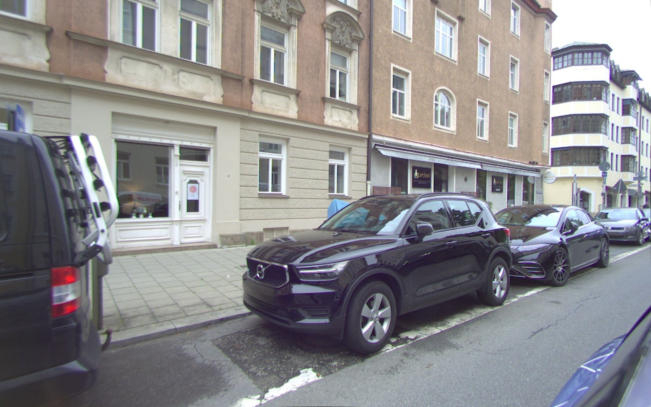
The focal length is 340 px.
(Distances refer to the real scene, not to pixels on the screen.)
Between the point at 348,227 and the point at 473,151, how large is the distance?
15.7m

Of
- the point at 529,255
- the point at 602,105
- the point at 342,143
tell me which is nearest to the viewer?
the point at 529,255

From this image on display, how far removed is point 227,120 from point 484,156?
1445cm

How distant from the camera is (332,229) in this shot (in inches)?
172

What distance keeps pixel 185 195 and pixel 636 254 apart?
13227 millimetres

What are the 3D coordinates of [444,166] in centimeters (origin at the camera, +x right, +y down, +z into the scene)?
(615, -162, 1683)

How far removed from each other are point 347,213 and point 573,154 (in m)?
38.8

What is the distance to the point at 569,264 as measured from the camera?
6397mm

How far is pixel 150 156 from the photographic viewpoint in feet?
43.6

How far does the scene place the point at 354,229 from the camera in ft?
13.6

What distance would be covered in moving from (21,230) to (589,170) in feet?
141

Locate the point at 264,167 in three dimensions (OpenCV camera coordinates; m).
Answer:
(-2.75, -1.52, 16.46)

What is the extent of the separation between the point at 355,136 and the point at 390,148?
1.68 metres

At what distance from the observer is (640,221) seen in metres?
12.8

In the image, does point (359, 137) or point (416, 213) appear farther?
point (359, 137)

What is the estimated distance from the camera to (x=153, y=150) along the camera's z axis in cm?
1334

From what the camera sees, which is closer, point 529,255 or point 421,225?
point 421,225

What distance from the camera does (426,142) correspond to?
49.3ft

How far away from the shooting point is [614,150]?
36868 millimetres

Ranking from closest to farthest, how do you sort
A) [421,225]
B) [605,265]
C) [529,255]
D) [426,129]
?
[421,225], [529,255], [605,265], [426,129]

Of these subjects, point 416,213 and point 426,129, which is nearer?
point 416,213

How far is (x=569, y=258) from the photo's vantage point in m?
6.34

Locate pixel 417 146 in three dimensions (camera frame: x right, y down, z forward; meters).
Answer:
(4.28, -2.27, 14.94)
